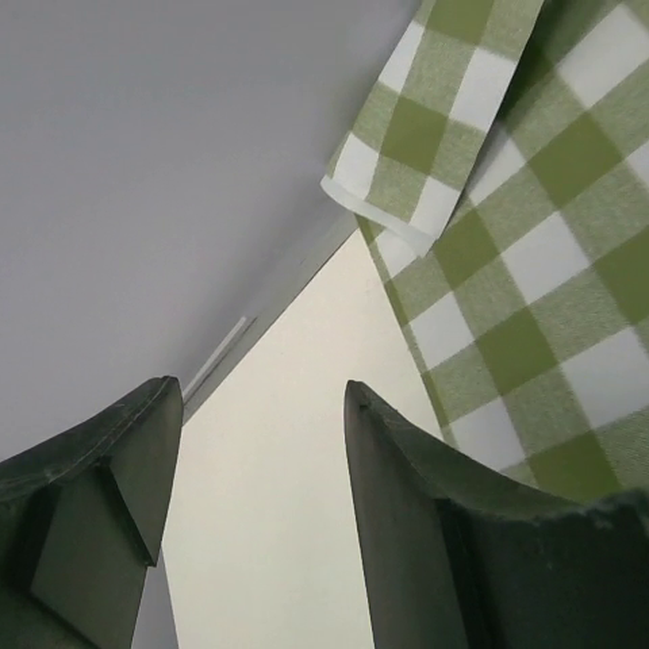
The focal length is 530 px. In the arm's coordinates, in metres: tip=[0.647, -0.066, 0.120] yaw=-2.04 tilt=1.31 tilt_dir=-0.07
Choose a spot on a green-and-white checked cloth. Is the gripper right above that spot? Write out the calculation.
Green-and-white checked cloth: pixel (550, 311)
Spot straight below the gripper: (472, 405)
Gap right in the picture ≈ 0.035 m
Gap up in the picture ≈ 0.030 m
Picture right, in the arm's axes = (cos(yaw), sin(yaw)) = (cos(-2.04), sin(-2.04)) = (-0.452, -0.892)
Picture up, in the arm's axes = (-sin(yaw), cos(yaw)) = (0.892, -0.452)
Move = gap right × picture right + gap up × picture up = 0.035 × (-0.452, -0.892) + 0.030 × (0.892, -0.452) = (0.011, -0.045) m
Goal = tip + move = (0.647, -0.066) + (0.011, -0.045) = (0.658, -0.111) m
Length of the move = √(0.011² + (-0.045)²) = 0.046 m
Lined up (within 0.02 m)? 0.046 ≥ 0.02, so no
